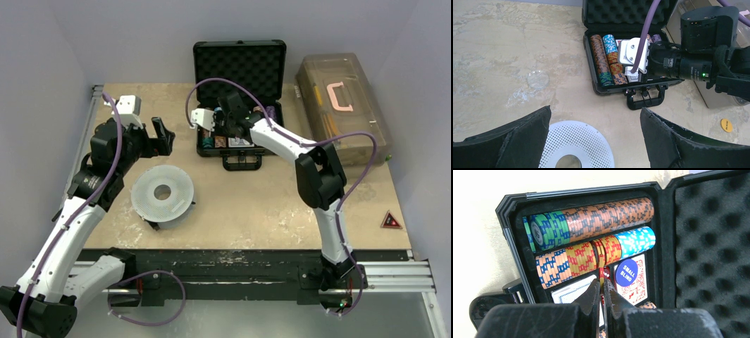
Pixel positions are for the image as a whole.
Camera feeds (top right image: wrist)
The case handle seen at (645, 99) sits 47 cm from the camera.
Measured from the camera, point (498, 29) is 45 cm away.
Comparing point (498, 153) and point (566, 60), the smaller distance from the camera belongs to point (498, 153).
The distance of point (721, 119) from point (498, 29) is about 82 cm.
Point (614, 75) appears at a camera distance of 46 cm.
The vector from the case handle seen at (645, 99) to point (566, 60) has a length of 28 cm.
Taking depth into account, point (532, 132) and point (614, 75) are 37 cm apart.
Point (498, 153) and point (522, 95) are 37 cm apart.
